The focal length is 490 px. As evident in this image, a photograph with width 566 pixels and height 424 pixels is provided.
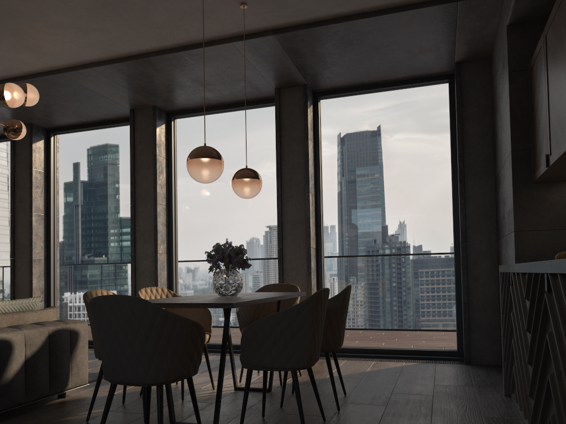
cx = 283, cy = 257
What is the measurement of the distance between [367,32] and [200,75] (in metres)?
1.81

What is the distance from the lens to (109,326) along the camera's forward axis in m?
2.39

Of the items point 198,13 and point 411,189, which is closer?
point 198,13

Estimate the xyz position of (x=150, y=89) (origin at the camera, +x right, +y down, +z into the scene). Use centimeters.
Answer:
(-147, -187, 543)

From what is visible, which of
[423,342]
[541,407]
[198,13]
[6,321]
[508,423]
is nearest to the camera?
[541,407]

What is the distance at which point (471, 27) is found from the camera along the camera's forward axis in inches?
165

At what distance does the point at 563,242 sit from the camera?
11.5 feet

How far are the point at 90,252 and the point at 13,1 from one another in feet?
11.3

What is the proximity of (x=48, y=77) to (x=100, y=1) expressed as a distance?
1633mm

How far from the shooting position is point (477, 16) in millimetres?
4017

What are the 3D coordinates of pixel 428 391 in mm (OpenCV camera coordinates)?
(1118, 1033, 3746)

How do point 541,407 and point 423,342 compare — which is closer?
point 541,407

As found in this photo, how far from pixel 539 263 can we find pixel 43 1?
3926 mm

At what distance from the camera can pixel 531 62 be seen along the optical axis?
3.49 meters

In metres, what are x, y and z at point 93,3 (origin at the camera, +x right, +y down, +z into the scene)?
(-1.48, -1.97, 3.79)

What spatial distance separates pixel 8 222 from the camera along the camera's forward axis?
23.0 feet

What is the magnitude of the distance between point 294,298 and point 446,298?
1.77 m

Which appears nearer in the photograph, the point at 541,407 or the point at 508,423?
the point at 541,407

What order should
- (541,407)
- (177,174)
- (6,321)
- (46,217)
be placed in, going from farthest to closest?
(46,217)
(177,174)
(6,321)
(541,407)

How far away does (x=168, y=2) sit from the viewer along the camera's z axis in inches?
150

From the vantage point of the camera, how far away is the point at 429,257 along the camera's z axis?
5.20 meters

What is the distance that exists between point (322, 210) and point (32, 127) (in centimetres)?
412

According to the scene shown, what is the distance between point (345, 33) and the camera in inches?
167
